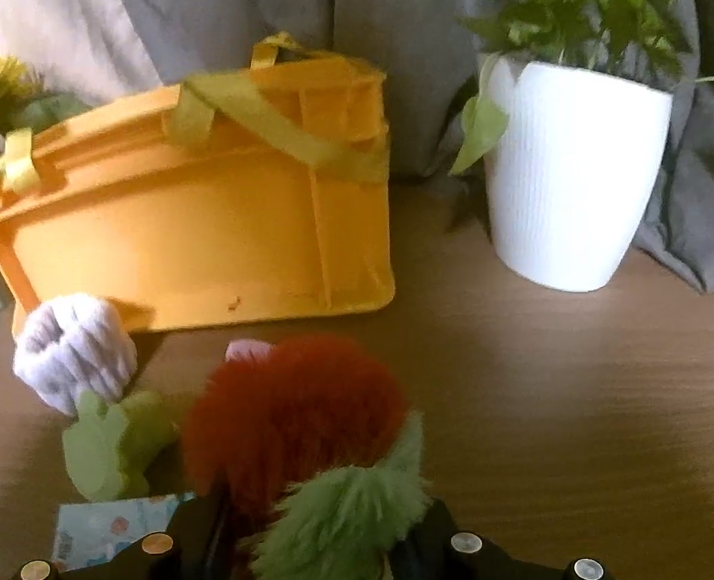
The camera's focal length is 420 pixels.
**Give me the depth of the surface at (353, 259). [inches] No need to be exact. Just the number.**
10

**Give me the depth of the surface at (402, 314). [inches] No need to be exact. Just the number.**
10

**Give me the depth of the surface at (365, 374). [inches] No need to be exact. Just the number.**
4

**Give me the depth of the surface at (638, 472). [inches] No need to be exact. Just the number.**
6

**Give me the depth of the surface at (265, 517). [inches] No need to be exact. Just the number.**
3

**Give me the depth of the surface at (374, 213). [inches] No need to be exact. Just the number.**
9

